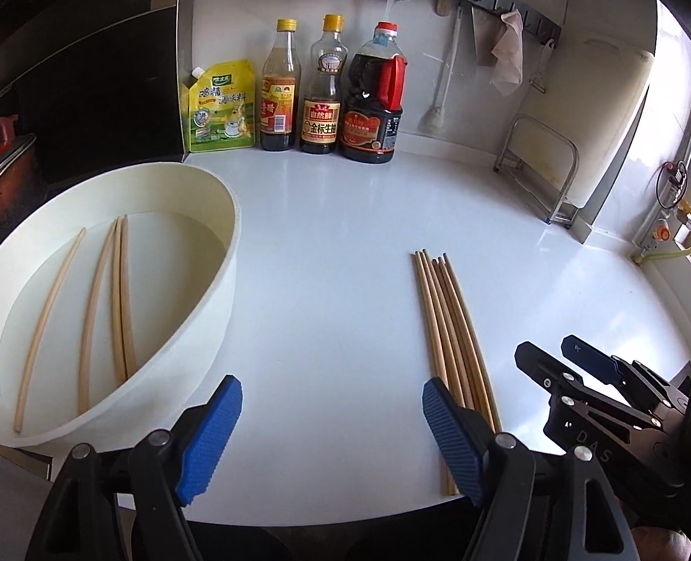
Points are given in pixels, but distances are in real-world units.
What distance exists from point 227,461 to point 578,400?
0.201 metres

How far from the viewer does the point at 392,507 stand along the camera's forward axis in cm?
14.0

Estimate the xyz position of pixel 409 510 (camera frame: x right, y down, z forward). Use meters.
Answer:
(0.042, 0.141, 0.139)

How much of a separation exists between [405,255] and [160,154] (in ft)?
1.506

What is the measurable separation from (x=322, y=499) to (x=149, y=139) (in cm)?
57.0

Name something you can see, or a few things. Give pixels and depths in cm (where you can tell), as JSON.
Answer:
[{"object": "white basin", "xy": [217, 318]}, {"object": "yellow pouch", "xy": [217, 108], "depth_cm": 43.4}]

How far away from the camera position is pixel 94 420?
76 mm

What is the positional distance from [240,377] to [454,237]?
29.7 centimetres

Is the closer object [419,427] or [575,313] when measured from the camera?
[419,427]

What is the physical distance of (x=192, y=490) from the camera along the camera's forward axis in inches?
2.24

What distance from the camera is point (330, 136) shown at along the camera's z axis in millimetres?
469

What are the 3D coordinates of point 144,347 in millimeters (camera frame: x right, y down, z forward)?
(-138, 44, 164)

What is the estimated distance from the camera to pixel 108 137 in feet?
1.189

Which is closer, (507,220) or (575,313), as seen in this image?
(575,313)

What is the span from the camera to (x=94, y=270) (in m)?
0.203

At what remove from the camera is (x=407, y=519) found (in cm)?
13.4

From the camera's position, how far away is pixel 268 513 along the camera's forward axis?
12.7 cm
